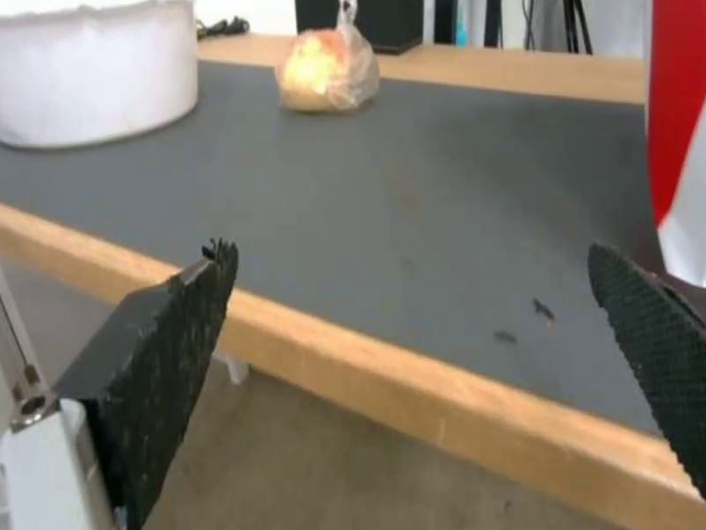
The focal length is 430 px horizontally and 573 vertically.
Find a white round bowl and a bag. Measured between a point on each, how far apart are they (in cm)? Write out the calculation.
White round bowl: at (68, 66), depth ≈ 36.0 cm
Bag: at (328, 72), depth ≈ 44.2 cm
Gap in the image plane ≈ 21.3 cm
Depth gap = 44.2 - 36.0 = 8.2 cm
Distance = sqrt(gap in the image plane^2 + depth gap^2) = sqrt(21.3^2 + 8.2^2) = 22.8 cm
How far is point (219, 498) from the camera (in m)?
1.061
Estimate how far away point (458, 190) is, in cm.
32.9
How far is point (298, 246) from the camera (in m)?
0.280
